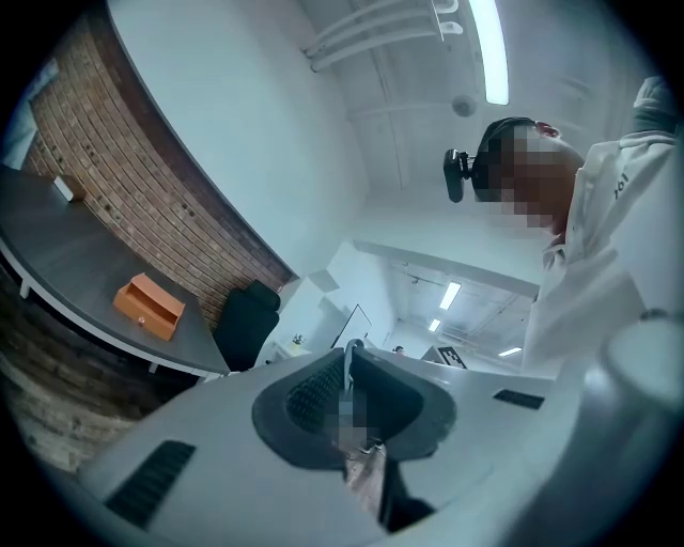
the point at (263,162) depth from viewpoint ... 0.98 metres.
the point at (265,264) depth from viewpoint ... 1.39 metres.
the point at (221,322) depth from viewpoint ... 0.99 metres.
